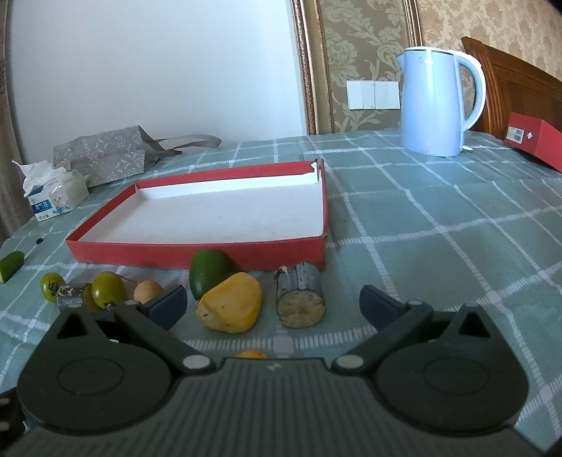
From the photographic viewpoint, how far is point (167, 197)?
40.5 centimetres

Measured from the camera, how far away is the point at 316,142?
0.595m

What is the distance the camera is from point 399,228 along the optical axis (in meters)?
0.259

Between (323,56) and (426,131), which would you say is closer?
(426,131)

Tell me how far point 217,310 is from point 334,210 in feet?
0.638

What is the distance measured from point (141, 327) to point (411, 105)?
578 millimetres

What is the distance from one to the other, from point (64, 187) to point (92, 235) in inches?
9.52

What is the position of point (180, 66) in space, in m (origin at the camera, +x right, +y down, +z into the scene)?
(-0.298, -0.502, 0.688)

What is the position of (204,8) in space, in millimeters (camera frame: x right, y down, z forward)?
(-218, -675, 595)

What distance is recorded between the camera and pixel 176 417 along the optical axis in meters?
0.037

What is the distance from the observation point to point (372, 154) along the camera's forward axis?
0.472 metres

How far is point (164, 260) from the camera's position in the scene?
9.27 inches

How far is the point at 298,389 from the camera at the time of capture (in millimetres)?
48

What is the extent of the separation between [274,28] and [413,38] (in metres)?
0.434

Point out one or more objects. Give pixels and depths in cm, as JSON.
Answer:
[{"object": "yellow chunk", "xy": [230, 307], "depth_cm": 17.0}, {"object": "red tray", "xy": [170, 255], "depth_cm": 22.9}]

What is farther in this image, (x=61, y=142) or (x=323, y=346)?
(x=61, y=142)

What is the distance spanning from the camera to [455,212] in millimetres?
267

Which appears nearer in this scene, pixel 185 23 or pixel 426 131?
pixel 426 131
